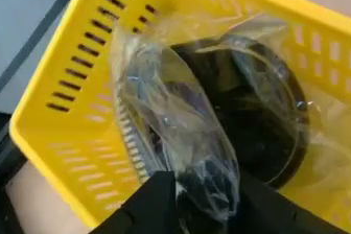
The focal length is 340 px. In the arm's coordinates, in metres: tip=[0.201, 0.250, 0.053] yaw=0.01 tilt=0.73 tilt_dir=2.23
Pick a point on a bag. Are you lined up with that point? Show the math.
Bag: pixel (213, 171)
Where the gripper would land if lowered straight down: (247, 180)
Error right in the picture ~ 0.012 m (as if seen from straight overhead; perspective puts the point's pixel left of the landing spot)
Error up in the picture ~ 0.001 m
Picture right, in the arm's axes = (cos(yaw), sin(yaw)) = (cos(0.01), sin(0.01)) = (1.000, 0.010)
Picture up, in the arm's axes = (-sin(yaw), cos(yaw)) = (-0.010, 1.000)
Move = error right * picture right + error up * picture up = 0.012 * (1.000, 0.010) + 0.001 * (-0.010, 1.000) = (0.012, 0.001) m
Goal = tip + move = (0.201, 0.250) + (0.012, 0.001) = (0.213, 0.251) m
Length of the move = sqrt(0.012**2 + 0.001**2) = 0.012 m
Lined up (within 0.02 m)? 0.012 < 0.02, so yes
